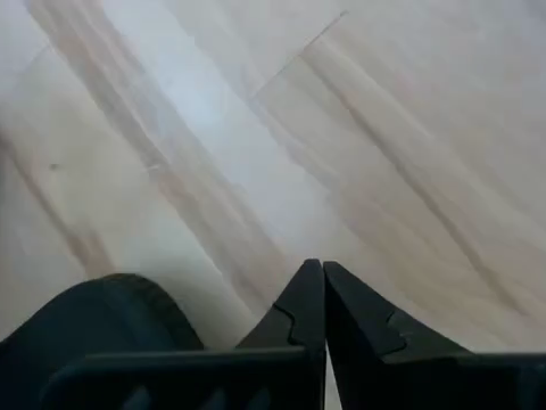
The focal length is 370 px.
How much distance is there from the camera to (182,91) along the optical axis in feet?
0.482

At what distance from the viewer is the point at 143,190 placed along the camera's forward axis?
150 mm

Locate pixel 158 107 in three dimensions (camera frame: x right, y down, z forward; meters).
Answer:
(-0.046, -0.039, 0.149)

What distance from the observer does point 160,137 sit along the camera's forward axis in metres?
0.149

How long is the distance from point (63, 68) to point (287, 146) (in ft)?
0.349

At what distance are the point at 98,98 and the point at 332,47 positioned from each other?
0.324ft

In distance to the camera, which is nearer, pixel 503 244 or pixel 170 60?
pixel 503 244

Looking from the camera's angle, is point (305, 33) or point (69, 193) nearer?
point (305, 33)

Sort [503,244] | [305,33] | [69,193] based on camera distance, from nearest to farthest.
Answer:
[503,244] < [305,33] < [69,193]

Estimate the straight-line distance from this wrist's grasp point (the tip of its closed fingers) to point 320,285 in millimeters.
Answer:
23

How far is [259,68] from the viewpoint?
13.9 cm

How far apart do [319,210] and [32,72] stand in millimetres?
141

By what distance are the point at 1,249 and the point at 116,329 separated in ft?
0.247

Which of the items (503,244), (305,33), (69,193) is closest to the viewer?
(503,244)

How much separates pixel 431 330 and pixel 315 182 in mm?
76

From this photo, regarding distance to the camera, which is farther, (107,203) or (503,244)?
(107,203)

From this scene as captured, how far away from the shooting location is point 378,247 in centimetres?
12.6

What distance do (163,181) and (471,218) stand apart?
113mm

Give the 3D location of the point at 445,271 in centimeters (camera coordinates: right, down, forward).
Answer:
(5.6, 2.2, 11.7)

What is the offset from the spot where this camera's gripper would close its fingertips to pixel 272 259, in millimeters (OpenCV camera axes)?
(-15, 0, 27)

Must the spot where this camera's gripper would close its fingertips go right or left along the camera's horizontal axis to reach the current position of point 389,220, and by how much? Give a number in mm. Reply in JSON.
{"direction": "right", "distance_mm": 25}

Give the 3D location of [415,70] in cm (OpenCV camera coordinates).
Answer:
(4.9, -4.6, 12.4)

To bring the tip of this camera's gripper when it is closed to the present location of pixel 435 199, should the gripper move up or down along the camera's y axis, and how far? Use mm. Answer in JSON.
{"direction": "up", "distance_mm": 22}

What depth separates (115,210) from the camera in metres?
0.153

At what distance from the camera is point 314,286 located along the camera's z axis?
85 millimetres

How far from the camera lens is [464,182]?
11.7 cm

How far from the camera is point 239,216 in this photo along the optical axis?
0.140 m
